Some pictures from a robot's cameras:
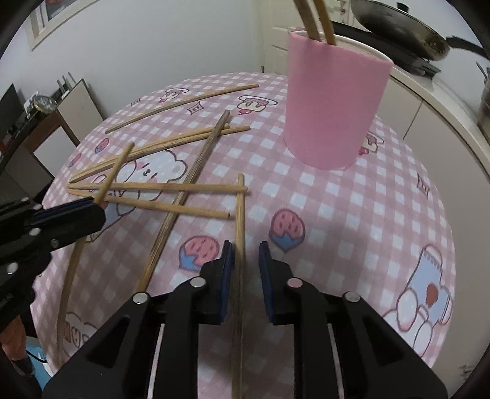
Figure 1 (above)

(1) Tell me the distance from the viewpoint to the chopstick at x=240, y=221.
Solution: 138 mm
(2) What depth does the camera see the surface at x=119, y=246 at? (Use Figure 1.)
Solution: 134 mm
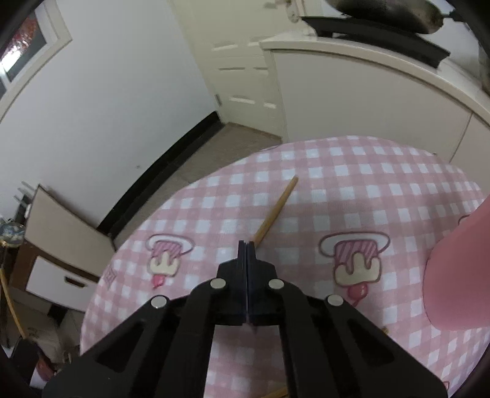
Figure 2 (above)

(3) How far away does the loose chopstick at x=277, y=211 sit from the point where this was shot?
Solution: 146 mm
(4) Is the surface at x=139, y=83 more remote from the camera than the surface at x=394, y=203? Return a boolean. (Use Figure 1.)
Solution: true
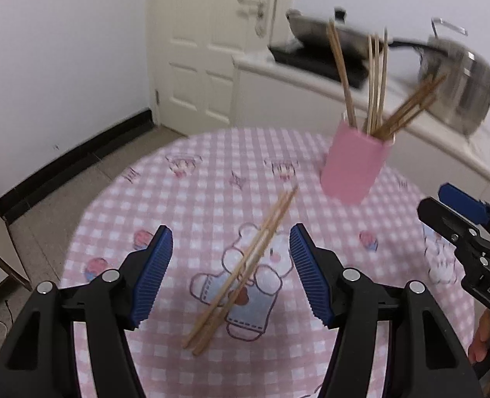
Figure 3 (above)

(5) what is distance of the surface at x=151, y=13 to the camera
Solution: 1104 mm
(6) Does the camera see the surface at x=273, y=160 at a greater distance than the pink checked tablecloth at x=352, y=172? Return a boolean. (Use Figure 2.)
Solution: true
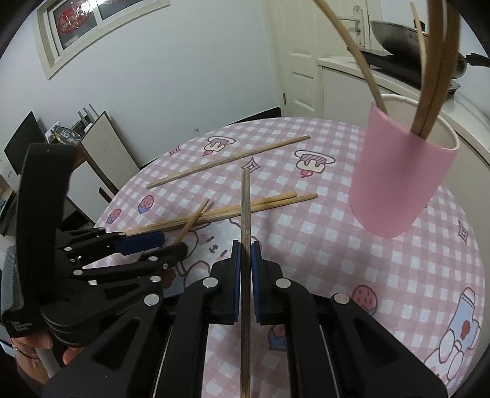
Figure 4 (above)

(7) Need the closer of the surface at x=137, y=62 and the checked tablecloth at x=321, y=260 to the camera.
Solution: the checked tablecloth at x=321, y=260
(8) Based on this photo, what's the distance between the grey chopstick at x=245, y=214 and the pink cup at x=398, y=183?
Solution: 114 mm
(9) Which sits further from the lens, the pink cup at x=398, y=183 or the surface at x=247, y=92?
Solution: the surface at x=247, y=92
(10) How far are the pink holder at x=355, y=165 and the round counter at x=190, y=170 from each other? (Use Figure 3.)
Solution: 229 mm
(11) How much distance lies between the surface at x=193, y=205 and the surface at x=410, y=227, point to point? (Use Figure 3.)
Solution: 320 mm
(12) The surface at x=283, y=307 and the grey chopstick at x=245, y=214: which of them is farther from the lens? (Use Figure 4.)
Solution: the grey chopstick at x=245, y=214
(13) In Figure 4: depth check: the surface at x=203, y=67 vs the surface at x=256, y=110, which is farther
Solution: the surface at x=256, y=110
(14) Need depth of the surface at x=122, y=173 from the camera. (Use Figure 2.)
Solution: 1170 mm
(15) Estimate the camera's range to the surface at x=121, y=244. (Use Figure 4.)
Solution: 144 mm
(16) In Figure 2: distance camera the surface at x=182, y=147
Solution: 1435 mm
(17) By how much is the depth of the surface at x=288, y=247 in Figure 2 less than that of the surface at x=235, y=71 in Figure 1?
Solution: 1239 mm
